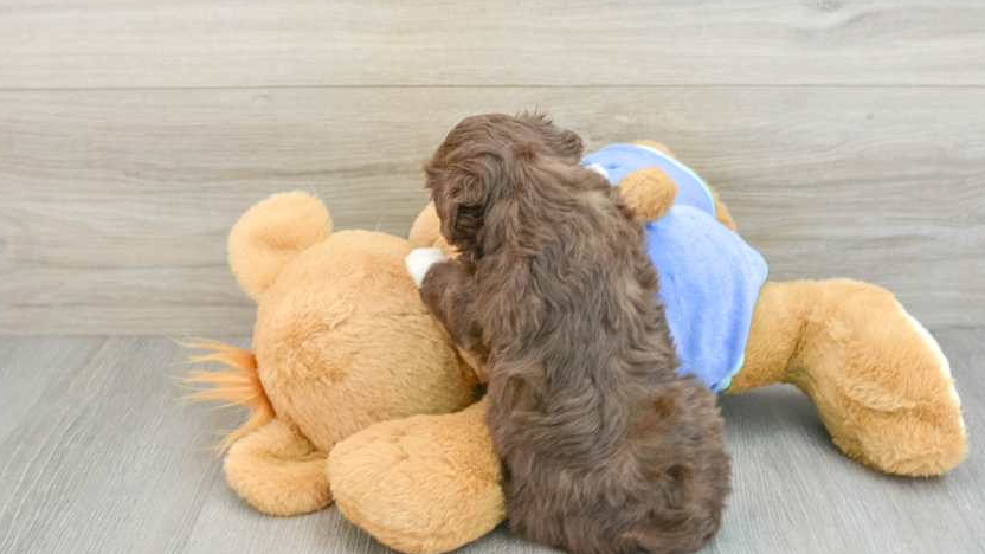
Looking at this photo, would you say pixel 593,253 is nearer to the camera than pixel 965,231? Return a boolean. True
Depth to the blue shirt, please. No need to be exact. Approximately 0.69 m
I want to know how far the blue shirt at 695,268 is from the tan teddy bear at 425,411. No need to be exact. Approximately 0.19 m
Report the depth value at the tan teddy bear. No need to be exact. Approximately 0.70 m
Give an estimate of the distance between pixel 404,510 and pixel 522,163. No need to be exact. Approximately 0.21 m
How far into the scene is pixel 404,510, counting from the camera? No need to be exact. Approximately 0.63 m
